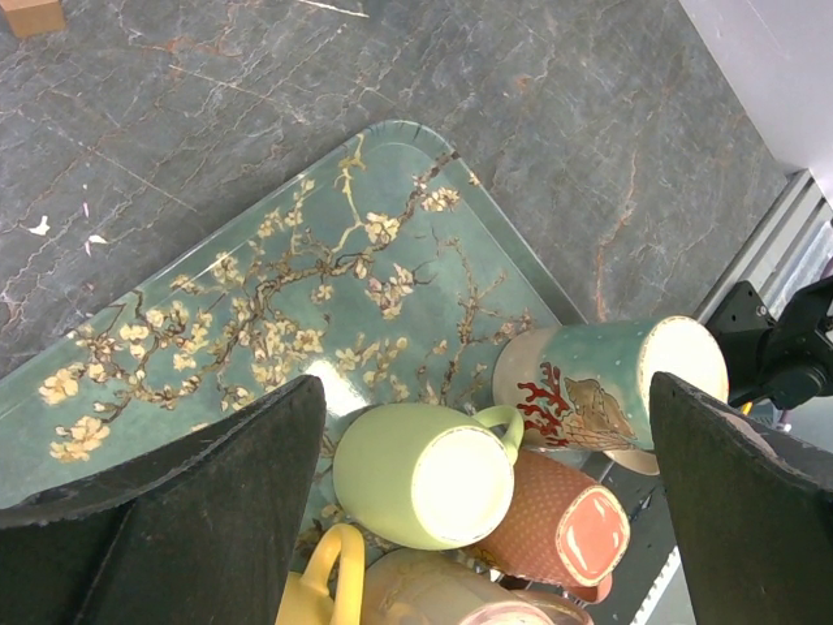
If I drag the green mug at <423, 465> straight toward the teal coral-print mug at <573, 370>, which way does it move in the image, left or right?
right
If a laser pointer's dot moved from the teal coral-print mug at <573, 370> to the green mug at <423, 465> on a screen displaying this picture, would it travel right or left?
left
